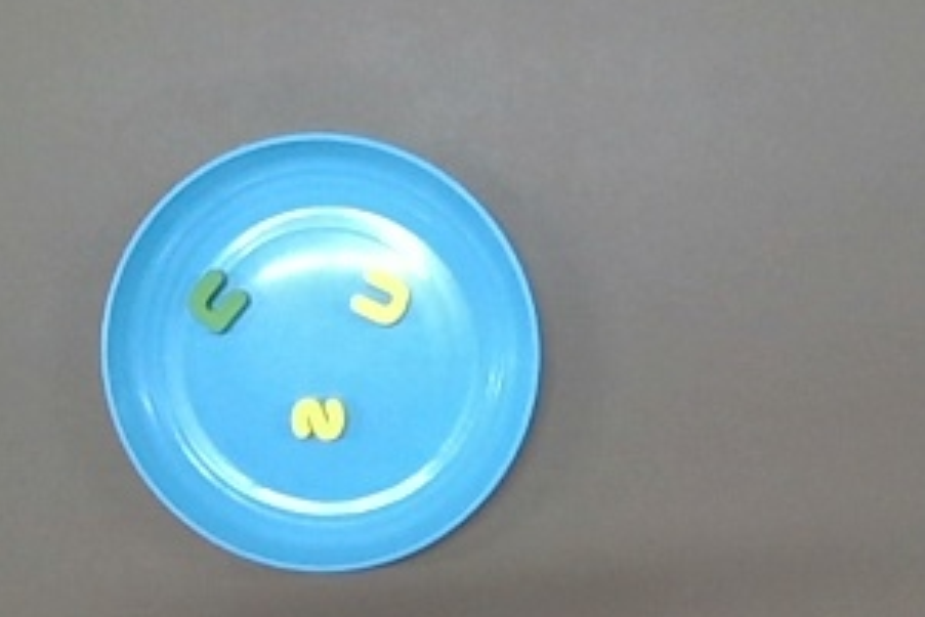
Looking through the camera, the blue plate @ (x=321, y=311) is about 21.7 in away.
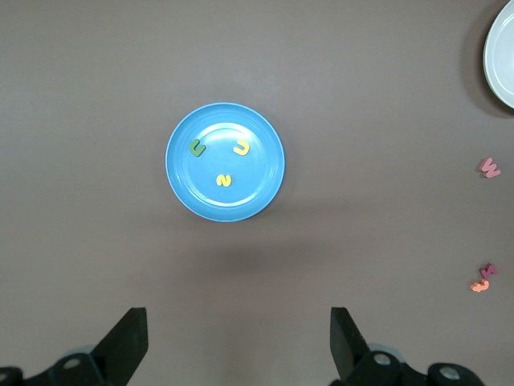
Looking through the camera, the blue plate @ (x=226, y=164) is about 21.0 in away.
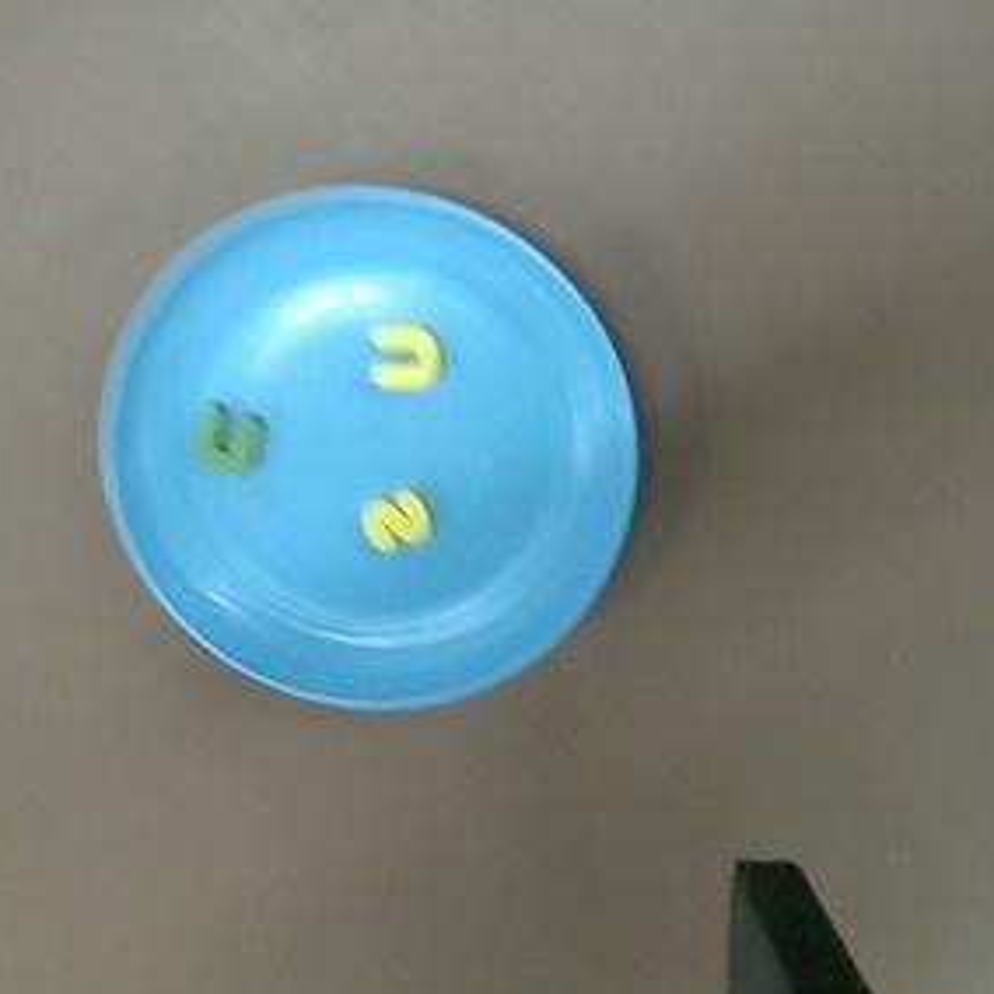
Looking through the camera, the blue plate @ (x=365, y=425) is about 20.2 in away.
